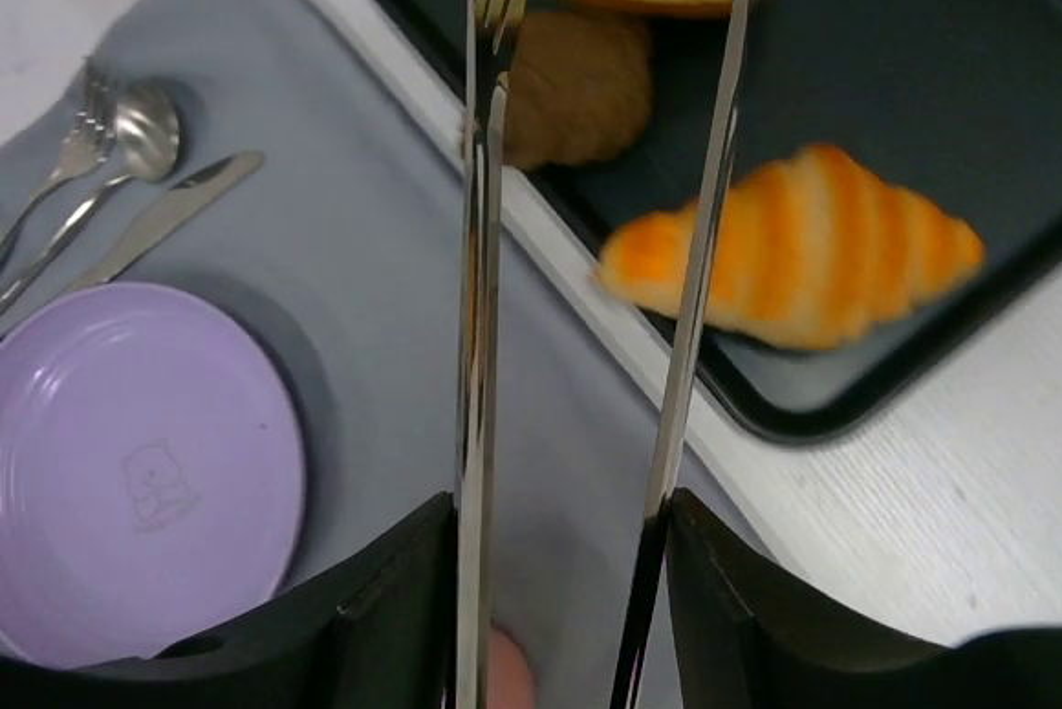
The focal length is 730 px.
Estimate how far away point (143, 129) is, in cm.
36.9
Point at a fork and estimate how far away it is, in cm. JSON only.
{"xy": [86, 143], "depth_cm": 38.5}
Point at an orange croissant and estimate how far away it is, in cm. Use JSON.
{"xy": [832, 251], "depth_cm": 26.8}
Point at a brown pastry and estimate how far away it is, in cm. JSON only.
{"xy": [579, 77], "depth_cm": 28.8}
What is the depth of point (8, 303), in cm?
39.3
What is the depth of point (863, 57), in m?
0.319
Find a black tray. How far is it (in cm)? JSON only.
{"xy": [1007, 92], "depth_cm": 30.8}
